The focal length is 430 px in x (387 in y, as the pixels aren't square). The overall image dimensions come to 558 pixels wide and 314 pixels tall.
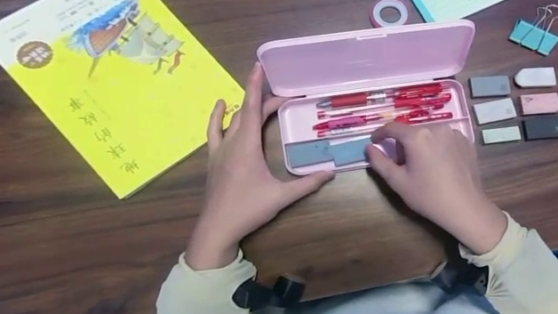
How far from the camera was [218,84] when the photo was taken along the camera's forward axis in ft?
1.580

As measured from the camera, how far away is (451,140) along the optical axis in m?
0.352

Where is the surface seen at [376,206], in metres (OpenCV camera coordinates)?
(0.104, 0.059, 0.453)

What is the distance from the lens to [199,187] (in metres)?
0.476

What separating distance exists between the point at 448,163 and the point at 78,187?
0.375 m

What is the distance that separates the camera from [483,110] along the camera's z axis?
0.431m

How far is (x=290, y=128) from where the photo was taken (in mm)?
458

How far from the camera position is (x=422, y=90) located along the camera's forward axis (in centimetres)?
44.2

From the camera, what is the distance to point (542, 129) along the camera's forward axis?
0.419 m

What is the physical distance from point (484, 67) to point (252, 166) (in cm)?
28.3

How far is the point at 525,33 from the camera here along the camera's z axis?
426mm

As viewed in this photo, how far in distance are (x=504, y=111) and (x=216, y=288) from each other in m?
0.345

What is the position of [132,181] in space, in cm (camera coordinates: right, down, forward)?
(-14.1, 2.5, 48.3)

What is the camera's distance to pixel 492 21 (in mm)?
447

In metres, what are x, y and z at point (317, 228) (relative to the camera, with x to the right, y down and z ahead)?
(0.041, 0.083, 0.459)

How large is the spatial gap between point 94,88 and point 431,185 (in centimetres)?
36.6

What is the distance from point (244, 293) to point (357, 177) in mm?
162

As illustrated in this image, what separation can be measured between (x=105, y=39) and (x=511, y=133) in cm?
45.1
